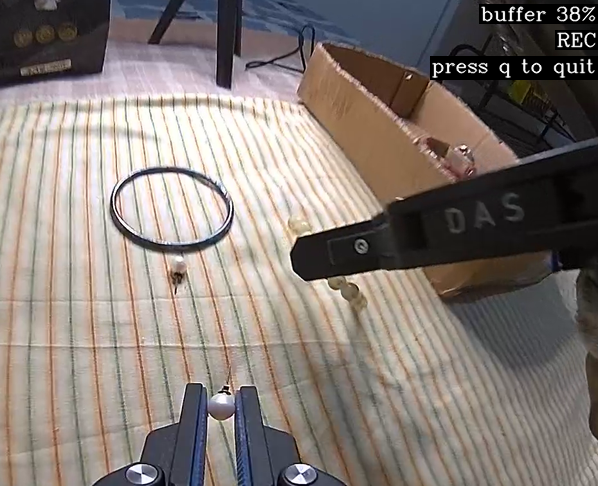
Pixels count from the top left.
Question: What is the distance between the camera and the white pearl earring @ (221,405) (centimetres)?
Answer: 11.1

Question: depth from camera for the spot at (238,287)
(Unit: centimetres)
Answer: 19.1

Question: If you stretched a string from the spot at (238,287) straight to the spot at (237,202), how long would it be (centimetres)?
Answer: 6.5

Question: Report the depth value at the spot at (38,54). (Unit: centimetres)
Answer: 26.1

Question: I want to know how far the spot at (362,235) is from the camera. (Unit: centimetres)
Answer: 13.3

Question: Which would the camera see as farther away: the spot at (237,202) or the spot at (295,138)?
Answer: spot at (295,138)

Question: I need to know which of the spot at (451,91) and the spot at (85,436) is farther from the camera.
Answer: spot at (451,91)

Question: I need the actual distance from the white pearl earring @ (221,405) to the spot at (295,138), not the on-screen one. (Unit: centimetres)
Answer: 24.7

